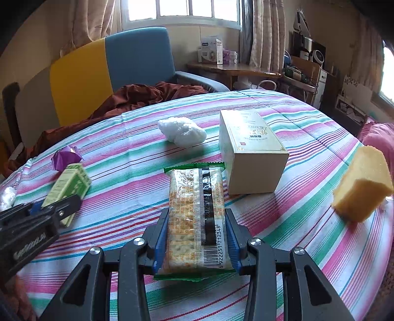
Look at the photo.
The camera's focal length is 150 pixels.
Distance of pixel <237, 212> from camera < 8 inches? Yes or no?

Yes

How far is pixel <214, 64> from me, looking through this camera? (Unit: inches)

The camera is separated from pixel <214, 64> by 34.9 inches.

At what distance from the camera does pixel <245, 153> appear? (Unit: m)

Pixel <245, 153> is at a depth of 0.115 metres.

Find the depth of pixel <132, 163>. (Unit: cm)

The camera is separated from pixel <132, 163> by 18.6 centimetres.

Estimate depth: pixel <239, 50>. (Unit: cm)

Pixel <239, 50> appears at a camera distance of 106.8 centimetres.

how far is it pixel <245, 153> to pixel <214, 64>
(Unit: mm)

Measured point to point, pixel <245, 153> and pixel <214, 64> are 1091 millimetres apart.

